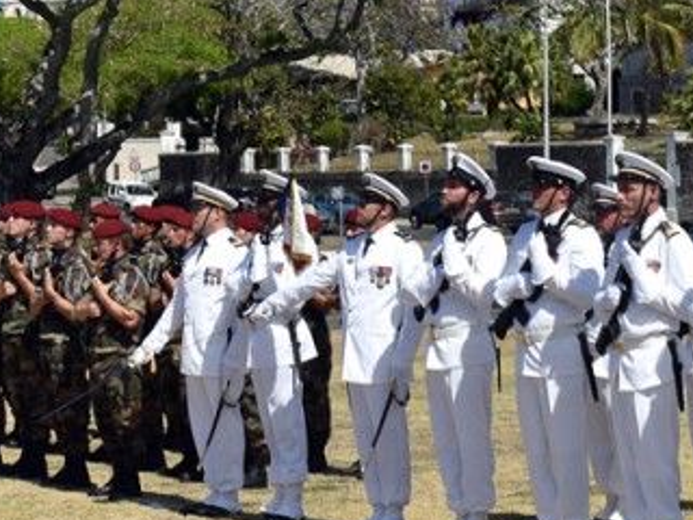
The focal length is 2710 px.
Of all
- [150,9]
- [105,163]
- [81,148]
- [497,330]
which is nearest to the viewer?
[497,330]

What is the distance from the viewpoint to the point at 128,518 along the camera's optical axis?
52.3 feet

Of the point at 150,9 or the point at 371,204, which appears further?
the point at 150,9

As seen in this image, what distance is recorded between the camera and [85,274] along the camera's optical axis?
17.5 metres

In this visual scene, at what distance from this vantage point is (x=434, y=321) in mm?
14151

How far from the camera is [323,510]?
1620cm

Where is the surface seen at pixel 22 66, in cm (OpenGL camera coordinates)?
(-849, 509, -7098)

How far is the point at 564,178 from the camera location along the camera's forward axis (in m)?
13.3

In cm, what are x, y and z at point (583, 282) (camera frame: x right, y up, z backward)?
(115, -11, -1318)

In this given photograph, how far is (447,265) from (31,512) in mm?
3833

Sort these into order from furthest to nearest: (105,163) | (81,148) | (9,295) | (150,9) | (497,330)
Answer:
(150,9), (105,163), (81,148), (9,295), (497,330)

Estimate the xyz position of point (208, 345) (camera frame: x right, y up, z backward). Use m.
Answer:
(-0.80, -0.50, -15.78)

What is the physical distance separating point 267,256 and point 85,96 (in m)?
27.9

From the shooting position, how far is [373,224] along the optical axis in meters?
14.8

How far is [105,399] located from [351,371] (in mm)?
2727

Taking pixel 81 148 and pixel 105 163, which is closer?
pixel 81 148

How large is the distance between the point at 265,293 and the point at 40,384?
2915mm

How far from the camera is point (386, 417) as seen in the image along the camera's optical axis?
14567 millimetres

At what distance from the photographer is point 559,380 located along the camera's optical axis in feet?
43.9

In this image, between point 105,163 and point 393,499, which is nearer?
point 393,499

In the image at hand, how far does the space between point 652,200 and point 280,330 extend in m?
3.24

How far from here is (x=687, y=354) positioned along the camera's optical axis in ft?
47.4

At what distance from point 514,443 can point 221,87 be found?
59.2 m
